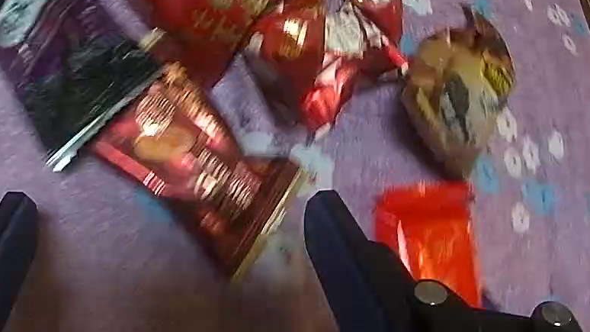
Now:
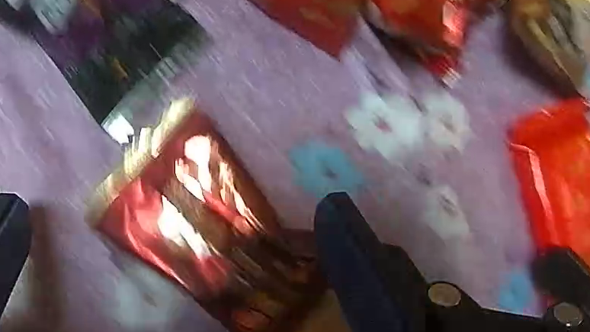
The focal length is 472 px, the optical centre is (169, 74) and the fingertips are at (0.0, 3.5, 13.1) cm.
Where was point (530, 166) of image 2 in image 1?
[396, 237]
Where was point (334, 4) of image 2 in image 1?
[213, 32]
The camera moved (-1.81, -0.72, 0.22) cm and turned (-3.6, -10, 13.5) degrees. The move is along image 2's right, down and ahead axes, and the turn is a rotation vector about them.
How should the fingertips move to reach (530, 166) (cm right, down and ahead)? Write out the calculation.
In image 1: (396, 237)
Lens distortion: too large to triangulate
Depth ≈ 14.3 cm
Right of the camera ≈ 14.2 cm
Down from the camera ≈ 3.6 cm
Offset = (right, down, depth) - fingertips = (14.2, 3.6, 14.3) - (0.0, 3.5, 13.1) = (14.2, 0.1, 1.2) cm
Between the fingers? no
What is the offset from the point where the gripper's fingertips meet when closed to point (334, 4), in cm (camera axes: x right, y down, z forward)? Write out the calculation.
In image 1: (213, 32)
Lens distortion: too large to triangulate
Depth ≈ 14.3 cm
Right of the camera ≈ 5.3 cm
Down from the camera ≈ -2.2 cm
Offset = (right, down, depth) - fingertips = (5.3, -2.2, 14.3) - (0.0, 3.5, 13.1) = (5.3, -5.7, 1.2) cm
Between the fingers? no
